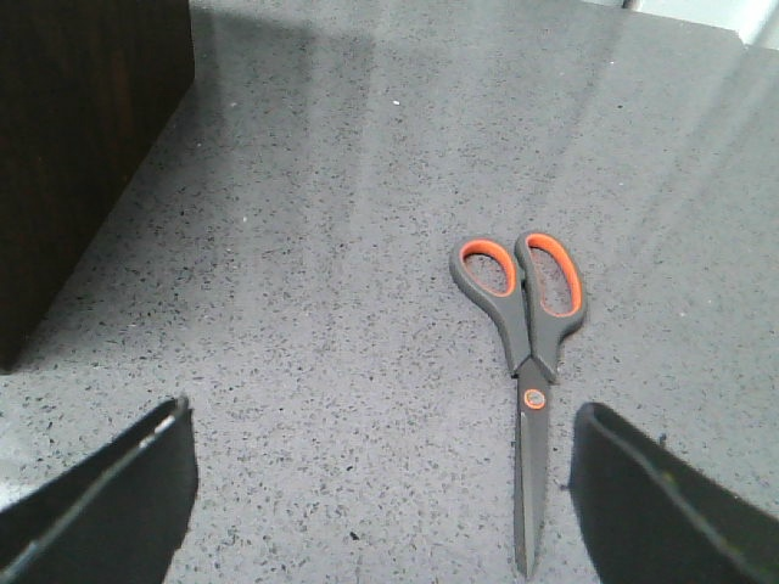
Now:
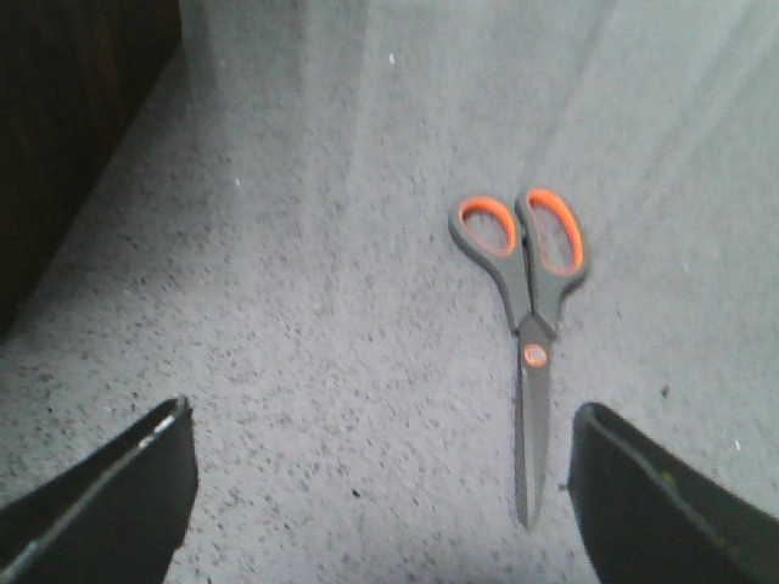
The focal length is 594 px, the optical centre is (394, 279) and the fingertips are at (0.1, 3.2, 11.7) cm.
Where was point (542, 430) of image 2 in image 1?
[541, 476]
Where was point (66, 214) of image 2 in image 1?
[77, 247]
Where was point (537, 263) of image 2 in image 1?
[536, 306]
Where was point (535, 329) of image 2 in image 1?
[534, 372]
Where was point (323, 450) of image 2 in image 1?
[322, 490]
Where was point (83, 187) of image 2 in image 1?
[95, 221]
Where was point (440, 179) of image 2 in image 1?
[441, 220]
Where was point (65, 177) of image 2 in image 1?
[79, 210]
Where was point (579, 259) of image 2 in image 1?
[578, 304]
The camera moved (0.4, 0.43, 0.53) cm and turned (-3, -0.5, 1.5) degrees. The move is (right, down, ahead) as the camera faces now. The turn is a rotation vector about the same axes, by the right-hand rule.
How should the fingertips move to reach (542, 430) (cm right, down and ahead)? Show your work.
Same point in image 1: (541, 476)
Lens distortion: small
With the camera's turn undone = (541, 476) rotated by (3, 0.5, -1.5) degrees = (549, 439)
Disparity in y = 439 - 430 = 9 px, too small to triangulate
Depth by eye ≈ 26.8 cm
Right of the camera = (x - centre x) * depth / focal length = (542 - 394) * 26.8 / 594 = 6.7 cm
Down from the camera = (y - centre y) * depth / focal length = (430 - 279) * 26.8 / 594 = 6.8 cm
From the fingertips = (right, down, depth) - fingertips = (6.7, 6.8, 26.8) - (0.1, 3.2, 11.7) = (6.6, 3.6, 15.1) cm
If I closed now, would that point be between the fingertips? no
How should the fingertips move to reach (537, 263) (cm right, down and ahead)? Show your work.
Same point in image 1: (536, 306)
Lens distortion: small
With the camera's turn undone = (536, 306) rotated by (3, 0.5, -1.5) degrees = (542, 271)
Disparity in y = 271 - 263 = 8 px, too small to triangulate
Depth by eye ≈ 32.4 cm
Right of the camera = (x - centre x) * depth / focal length = (537 - 394) * 32.4 / 594 = 7.8 cm
Down from the camera = (y - centre y) * depth / focal length = (263 - 279) * 32.4 / 594 = -0.9 cm
From the fingertips = (right, down, depth) - fingertips = (7.8, -0.9, 32.4) - (0.1, 3.2, 11.7) = (7.7, -4.1, 20.7) cm
If I closed now, would that point be between the fingertips? no
